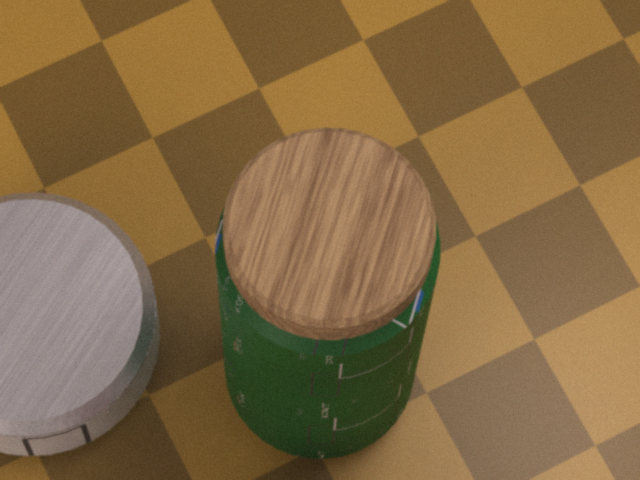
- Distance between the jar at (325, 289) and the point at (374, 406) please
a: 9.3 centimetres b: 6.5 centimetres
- a
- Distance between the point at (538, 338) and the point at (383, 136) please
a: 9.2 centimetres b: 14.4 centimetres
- a
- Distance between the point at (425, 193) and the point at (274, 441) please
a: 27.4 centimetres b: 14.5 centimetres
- b
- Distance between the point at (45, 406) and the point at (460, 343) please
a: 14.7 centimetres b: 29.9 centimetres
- a
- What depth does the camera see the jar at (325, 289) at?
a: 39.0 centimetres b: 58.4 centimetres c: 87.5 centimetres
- b
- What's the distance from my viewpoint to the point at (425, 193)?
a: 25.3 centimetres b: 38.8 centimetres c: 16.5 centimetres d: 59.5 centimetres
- d
